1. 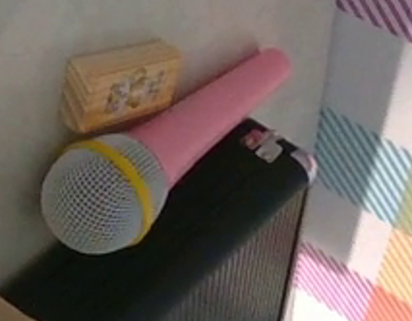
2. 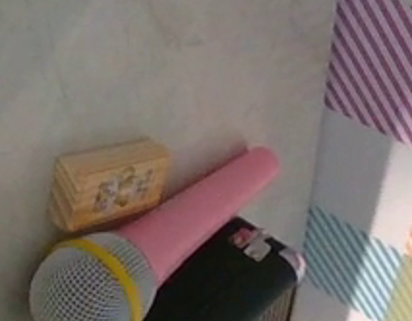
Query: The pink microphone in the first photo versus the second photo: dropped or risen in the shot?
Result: Risen
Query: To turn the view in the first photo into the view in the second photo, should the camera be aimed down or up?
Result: Up
